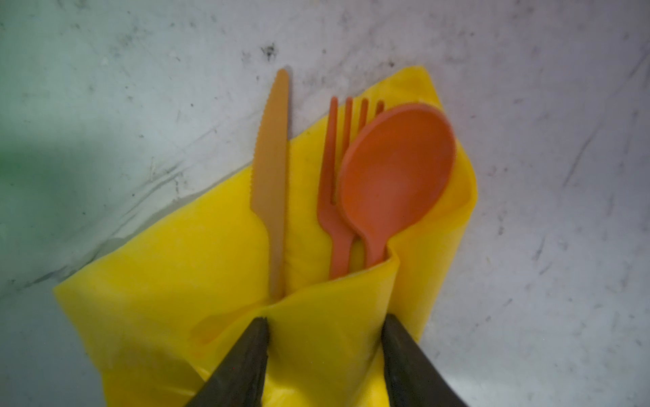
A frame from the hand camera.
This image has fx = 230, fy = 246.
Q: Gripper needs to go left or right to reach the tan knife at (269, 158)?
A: Left.
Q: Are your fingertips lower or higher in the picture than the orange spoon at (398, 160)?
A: Lower.
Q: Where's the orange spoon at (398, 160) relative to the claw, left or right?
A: Right.
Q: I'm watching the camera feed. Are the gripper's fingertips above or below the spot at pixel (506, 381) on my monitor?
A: Above.
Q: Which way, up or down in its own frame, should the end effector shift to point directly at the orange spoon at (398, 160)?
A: Up.
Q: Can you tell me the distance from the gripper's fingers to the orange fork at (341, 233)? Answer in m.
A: About 0.039m.
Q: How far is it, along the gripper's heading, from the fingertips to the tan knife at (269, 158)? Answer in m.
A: About 0.028m.
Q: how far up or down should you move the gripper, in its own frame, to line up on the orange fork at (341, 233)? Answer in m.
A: Up by 0.037m.
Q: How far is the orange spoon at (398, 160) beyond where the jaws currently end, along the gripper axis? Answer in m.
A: About 0.012m.
